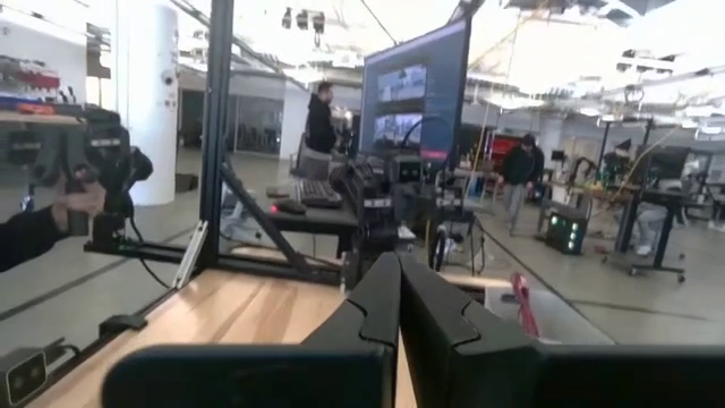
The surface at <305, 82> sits 4.6 m from the camera.
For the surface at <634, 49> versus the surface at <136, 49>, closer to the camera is the surface at <136, 49>.
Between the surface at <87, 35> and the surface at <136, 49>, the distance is 0.5 m.
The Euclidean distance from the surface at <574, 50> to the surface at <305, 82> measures 3.3 m.
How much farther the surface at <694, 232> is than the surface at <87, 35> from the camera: 1.4 m.
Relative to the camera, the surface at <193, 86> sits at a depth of 4.2 m.
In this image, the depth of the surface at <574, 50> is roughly 4.5 m.
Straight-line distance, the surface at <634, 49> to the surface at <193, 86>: 5.2 m.
